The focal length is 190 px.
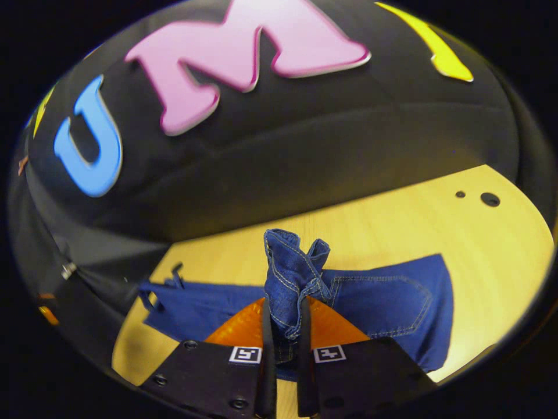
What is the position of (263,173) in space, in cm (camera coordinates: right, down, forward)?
(-3.7, -9.3, 42.1)

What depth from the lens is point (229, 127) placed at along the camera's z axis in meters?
0.338

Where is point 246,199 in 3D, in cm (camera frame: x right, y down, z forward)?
(-8.4, -3.0, 48.0)

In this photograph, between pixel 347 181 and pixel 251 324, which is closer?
pixel 251 324

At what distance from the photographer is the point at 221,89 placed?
276mm

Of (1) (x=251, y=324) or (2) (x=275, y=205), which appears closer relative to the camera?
(1) (x=251, y=324)

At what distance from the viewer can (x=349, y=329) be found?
8.7 centimetres

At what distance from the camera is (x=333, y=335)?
3.23 inches

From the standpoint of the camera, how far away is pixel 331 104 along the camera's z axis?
0.298 m

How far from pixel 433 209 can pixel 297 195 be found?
0.350 meters

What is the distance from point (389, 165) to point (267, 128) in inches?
11.94

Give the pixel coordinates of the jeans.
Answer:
[395, 303]

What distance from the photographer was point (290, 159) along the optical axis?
392 millimetres

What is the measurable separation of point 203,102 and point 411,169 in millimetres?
522

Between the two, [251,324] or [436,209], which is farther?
[436,209]

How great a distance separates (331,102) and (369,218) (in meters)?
0.305

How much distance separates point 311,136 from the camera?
351 millimetres

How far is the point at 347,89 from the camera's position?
0.888 ft
